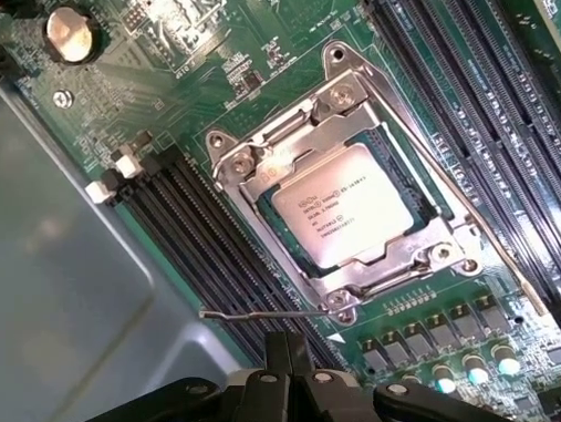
The spot at (24, 393) is how far from the silvery square cpu @ (341, 218)? Answer: They're about 5 inches apart.
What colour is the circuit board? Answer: The circuit board is green.
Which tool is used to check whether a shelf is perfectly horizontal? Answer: A spirit level
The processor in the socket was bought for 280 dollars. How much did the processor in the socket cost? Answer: The processor cost 280 dollars.
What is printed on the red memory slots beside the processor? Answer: The memory slots beside the processor are black, not red.
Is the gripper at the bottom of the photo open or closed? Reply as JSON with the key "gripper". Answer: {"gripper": "closed"}
